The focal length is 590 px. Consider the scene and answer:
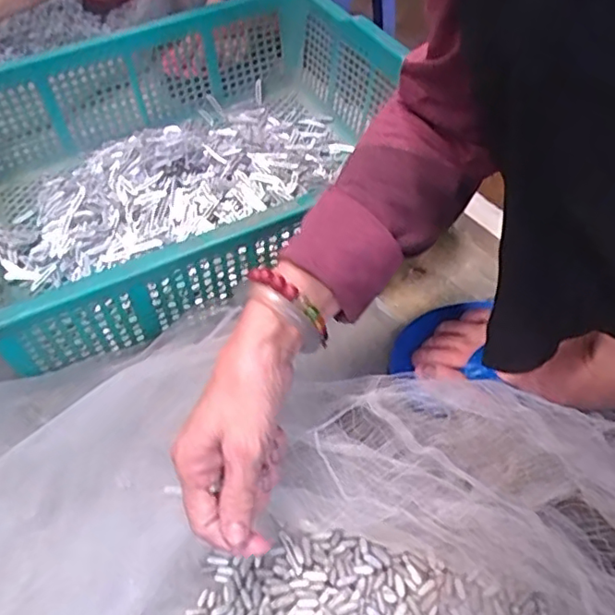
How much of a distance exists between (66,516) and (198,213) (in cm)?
31.3

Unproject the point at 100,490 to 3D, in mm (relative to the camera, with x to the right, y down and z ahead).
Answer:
(-148, 130, 420)

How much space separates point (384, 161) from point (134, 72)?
44.2 cm

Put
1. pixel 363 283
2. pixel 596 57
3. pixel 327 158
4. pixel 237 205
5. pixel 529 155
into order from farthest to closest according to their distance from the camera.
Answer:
pixel 327 158 > pixel 237 205 > pixel 363 283 > pixel 529 155 > pixel 596 57

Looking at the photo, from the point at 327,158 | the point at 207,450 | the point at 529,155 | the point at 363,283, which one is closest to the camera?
the point at 529,155

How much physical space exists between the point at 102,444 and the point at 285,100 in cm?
52.3

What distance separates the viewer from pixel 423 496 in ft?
1.216

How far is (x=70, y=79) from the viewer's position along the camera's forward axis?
0.668m

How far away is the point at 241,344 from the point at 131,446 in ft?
0.491

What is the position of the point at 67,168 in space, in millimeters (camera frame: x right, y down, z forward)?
(-282, -163, 686)

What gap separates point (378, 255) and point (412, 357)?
0.140m

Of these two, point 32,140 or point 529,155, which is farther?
point 32,140

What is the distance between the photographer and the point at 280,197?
2.030ft

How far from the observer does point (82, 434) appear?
1.412 ft

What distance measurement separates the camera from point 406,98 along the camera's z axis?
0.375m

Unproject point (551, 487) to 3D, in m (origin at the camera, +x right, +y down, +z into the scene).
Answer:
(0.160, 0.118, 0.398)

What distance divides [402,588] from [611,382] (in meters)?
0.202

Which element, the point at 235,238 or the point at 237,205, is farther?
the point at 237,205

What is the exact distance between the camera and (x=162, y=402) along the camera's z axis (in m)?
0.439

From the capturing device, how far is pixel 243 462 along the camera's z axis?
326mm

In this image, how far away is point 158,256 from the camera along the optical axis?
436 millimetres

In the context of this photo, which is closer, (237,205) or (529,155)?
(529,155)

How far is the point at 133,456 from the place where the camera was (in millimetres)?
430
